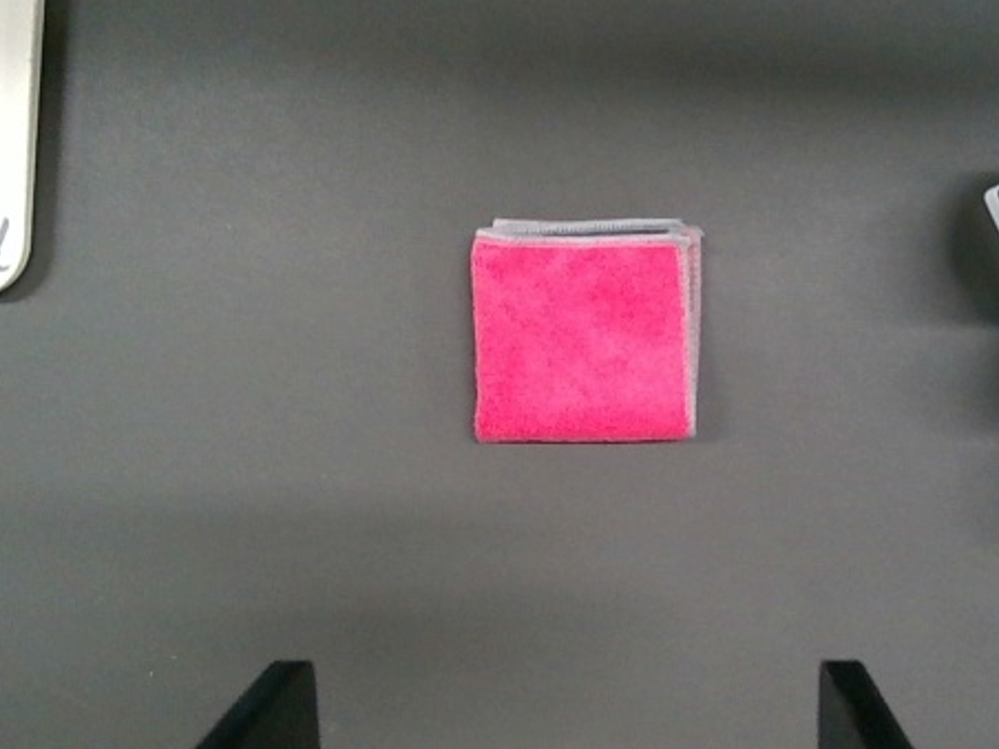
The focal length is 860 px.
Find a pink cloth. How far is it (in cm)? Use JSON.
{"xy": [580, 336], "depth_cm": 46.2}
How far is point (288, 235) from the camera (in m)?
0.478
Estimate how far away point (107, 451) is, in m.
0.492
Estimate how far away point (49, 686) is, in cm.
50.5
